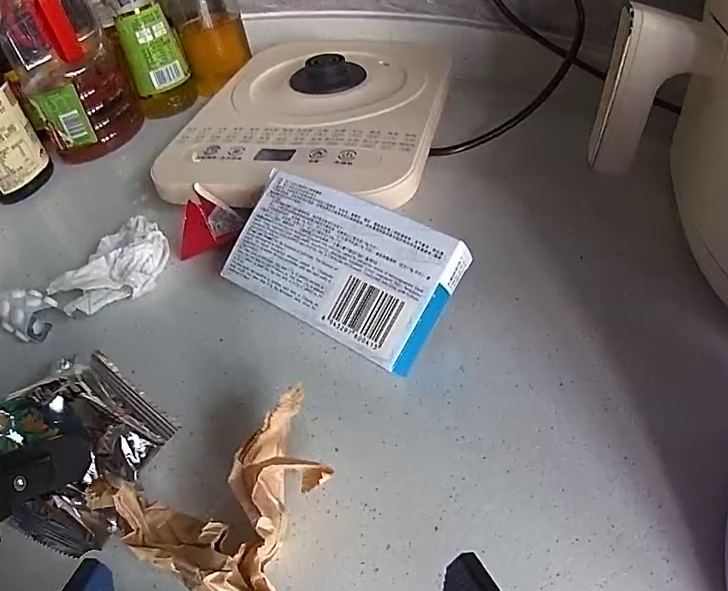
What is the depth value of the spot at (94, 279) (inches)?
approx. 10.6 inches

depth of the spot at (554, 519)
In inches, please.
approx. 7.2 inches

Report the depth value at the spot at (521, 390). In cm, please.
approx. 22.2 centimetres

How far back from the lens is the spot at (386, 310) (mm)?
approx. 218 millimetres

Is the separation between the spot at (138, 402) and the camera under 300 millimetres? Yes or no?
yes

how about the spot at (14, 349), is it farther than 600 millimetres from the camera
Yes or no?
no

